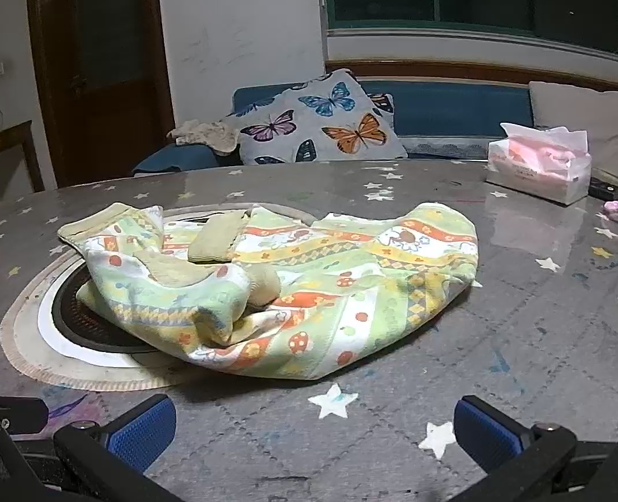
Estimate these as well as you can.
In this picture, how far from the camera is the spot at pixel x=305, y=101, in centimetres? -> 166.2 centimetres.
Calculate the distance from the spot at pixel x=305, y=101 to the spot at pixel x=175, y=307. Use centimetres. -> 157.2 centimetres.
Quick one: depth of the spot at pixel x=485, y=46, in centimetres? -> 217.6 centimetres.
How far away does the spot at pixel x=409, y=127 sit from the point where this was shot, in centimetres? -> 183.5 centimetres.
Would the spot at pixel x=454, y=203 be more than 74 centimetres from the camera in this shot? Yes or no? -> No.
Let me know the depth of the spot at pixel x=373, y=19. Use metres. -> 2.375 metres.
